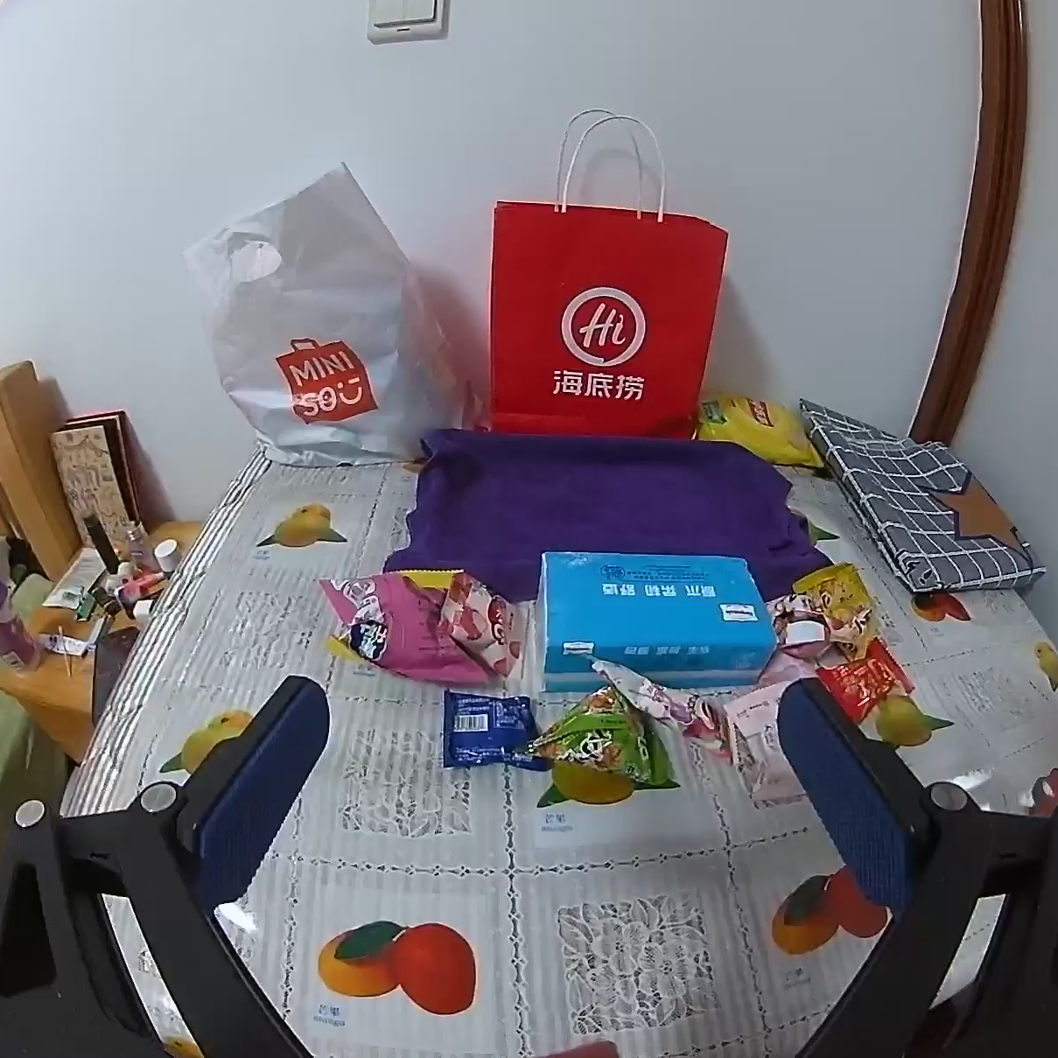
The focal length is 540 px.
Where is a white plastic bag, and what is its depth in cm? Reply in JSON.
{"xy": [327, 345], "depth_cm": 45.7}
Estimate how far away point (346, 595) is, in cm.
34.0
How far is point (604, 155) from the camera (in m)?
0.500
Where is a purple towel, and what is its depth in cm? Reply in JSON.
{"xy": [498, 499], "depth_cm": 52.4}
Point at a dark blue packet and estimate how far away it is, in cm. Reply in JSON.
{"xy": [483, 728], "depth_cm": 31.1}
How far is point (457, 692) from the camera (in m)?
0.346
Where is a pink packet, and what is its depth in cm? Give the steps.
Pixel: (390, 617)
Edges: (388, 671), (420, 588)
Apparent size = √((420 − 388)² + (671 − 588)²) = 89 px
Physical size ≈ 5.7 cm
Distance from the camera = focal length × physical size ÷ apparent size = 540 × 5.7 ÷ 89 = 34.6 cm
